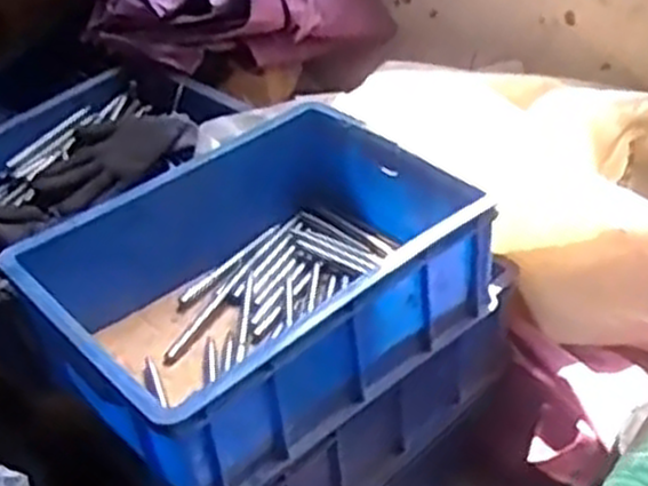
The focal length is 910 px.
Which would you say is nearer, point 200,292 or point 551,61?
point 200,292

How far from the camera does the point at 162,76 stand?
119.1 cm

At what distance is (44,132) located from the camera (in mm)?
1165

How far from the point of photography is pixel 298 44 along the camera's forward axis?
3.956ft

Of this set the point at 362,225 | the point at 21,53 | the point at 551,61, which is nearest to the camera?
the point at 362,225

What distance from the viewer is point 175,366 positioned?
91.1 cm

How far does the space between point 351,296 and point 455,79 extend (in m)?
0.460

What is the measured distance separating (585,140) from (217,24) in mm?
461

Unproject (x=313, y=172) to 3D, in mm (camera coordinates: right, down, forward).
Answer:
(-12, -80, 1031)

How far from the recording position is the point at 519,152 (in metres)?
1.068

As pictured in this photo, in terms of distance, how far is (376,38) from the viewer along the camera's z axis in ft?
4.377

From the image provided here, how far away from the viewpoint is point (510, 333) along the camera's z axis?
108.2 cm

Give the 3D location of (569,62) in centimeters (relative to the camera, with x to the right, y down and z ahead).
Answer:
(32.5, -23.9, 120.6)

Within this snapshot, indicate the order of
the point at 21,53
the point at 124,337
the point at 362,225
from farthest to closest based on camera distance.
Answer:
1. the point at 21,53
2. the point at 362,225
3. the point at 124,337

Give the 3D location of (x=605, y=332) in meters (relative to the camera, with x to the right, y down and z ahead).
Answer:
(0.319, 0.101, 1.025)

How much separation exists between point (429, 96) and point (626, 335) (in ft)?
1.184

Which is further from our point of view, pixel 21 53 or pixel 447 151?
pixel 21 53

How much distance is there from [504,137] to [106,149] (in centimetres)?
46.8

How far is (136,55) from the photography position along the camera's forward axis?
1171 millimetres

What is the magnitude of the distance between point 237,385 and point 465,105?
0.498 m

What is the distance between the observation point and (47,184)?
42.35 inches

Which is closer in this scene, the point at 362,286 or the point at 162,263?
the point at 362,286

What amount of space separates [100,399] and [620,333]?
1.920ft
